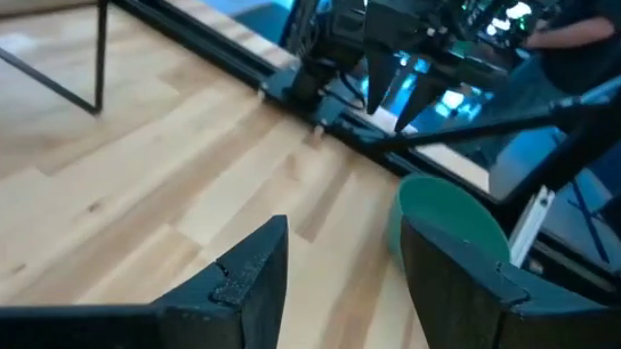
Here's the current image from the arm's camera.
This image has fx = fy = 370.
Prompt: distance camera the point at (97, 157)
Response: 0.391 m

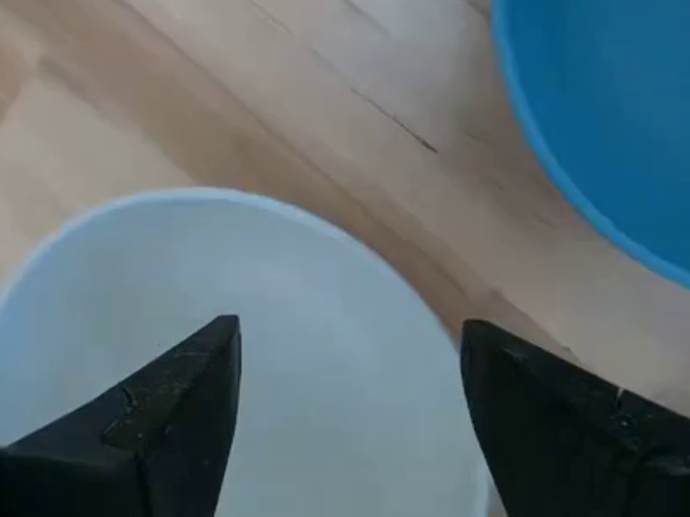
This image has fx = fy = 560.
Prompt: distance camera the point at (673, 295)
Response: 0.182 m

